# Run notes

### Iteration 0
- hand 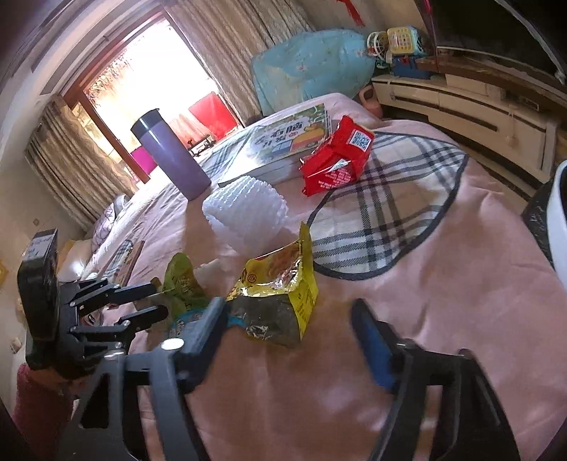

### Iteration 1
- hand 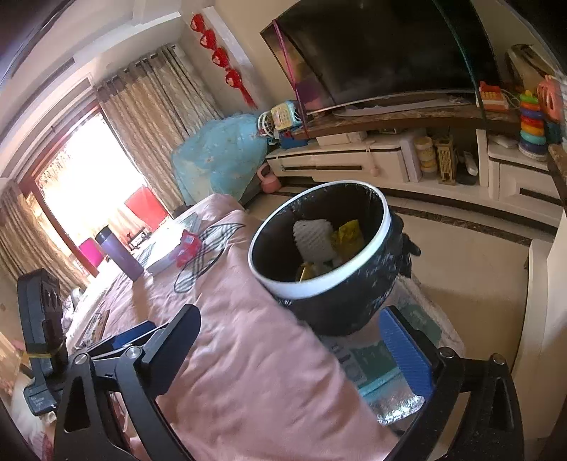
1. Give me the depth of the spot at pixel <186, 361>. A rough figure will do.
Depth: 0.23 m.
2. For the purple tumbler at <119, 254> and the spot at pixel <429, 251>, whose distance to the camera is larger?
The spot at pixel <429, 251> is farther.
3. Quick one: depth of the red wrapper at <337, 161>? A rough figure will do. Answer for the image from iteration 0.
About 0.17 m.
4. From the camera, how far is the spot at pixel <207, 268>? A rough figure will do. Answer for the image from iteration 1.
About 0.38 m.
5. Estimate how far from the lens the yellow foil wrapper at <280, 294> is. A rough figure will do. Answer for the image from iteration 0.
Looks like 0.11 m.
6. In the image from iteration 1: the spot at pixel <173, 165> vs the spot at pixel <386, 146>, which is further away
the spot at pixel <173, 165>
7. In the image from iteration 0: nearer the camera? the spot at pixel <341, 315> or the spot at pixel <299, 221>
The spot at pixel <341, 315> is nearer.
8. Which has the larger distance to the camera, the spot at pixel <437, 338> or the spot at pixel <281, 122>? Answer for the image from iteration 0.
The spot at pixel <281, 122> is further.
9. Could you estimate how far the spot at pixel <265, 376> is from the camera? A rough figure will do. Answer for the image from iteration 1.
I'd estimate 0.18 m.
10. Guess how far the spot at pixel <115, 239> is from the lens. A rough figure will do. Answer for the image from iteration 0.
Somewhere near 1.18 m.
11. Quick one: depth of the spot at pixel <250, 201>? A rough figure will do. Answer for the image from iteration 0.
Roughly 0.17 m.
